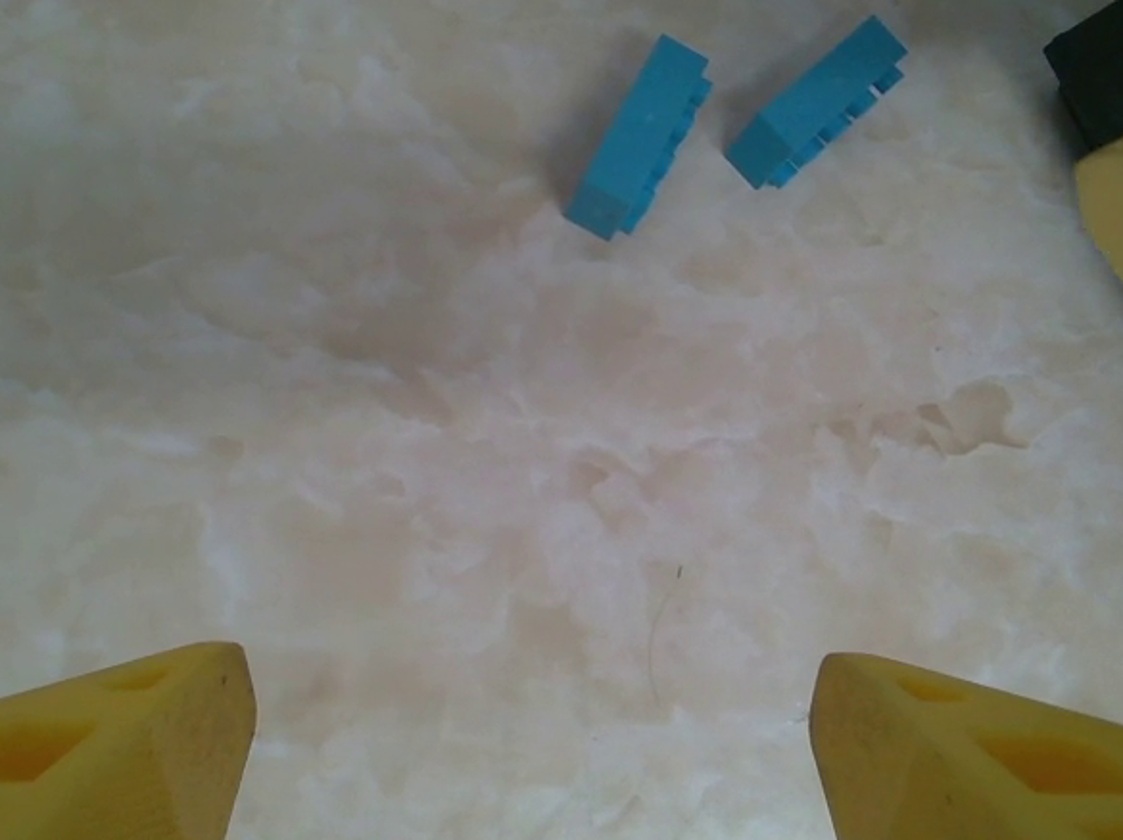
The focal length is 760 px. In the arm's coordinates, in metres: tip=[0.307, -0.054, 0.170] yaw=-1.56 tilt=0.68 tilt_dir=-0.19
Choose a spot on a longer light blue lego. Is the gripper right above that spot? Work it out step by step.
Longer light blue lego: at (820, 106)
Going straight down, the gripper lands at: (455, 615)
Error right in the image ≈ 0.119 m
Error up in the image ≈ 0.174 m
Image right, in the arm's axes = (cos(yaw), sin(yaw)) = (cos(-1.56), sin(-1.56)) = (0.011, -1.000)
Image up, in the arm's axes = (-sin(yaw), cos(yaw)) = (1.000, 0.011)
Move = error right × image right + error up × image up = 0.119 × (0.011, -1.000) + 0.174 × (1.000, 0.011) = (0.175, -0.117) m
Target = tip + move = (0.307, -0.054) + (0.175, -0.117) = (0.482, -0.171) m
Length of the move = √(0.175² + (-0.117)²) = 0.211 m
Lined up (within 0.02 m)? 0.211 ≥ 0.02, so no
